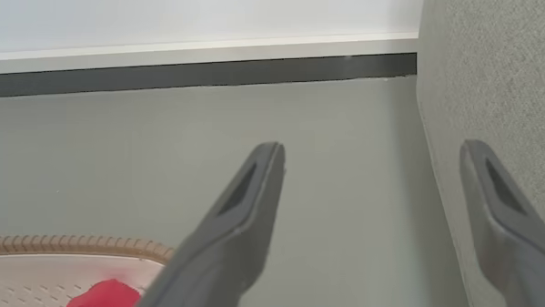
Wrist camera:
- I need the actual distance from the point at (237, 81) to the point at (513, 224), not the on-screen one. Tell me briefly.
- Around 0.581 metres.
- For the point at (504, 221) and the point at (237, 81), which is farther from the camera? Tell me briefly.
- The farther one is the point at (237, 81).
- distance from camera to the point at (72, 58)? Tell me briefly.
- 0.639 metres.
